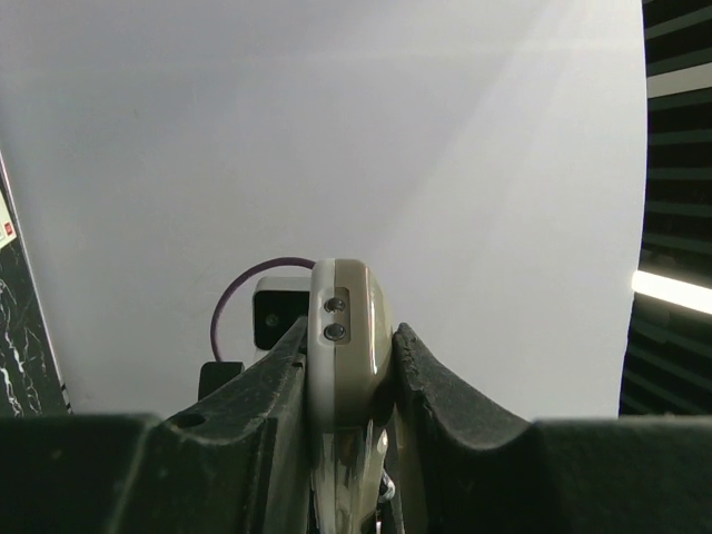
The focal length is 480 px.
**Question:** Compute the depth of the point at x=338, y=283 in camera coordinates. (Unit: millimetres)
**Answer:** Approximately 123mm

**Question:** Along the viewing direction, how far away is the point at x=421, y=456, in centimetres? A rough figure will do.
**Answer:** Approximately 8cm

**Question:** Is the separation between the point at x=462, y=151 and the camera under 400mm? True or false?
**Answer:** False

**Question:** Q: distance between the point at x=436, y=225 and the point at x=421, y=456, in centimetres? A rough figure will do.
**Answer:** Approximately 71cm

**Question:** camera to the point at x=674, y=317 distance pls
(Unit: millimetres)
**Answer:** Approximately 2490mm

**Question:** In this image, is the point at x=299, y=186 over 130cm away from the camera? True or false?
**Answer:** False

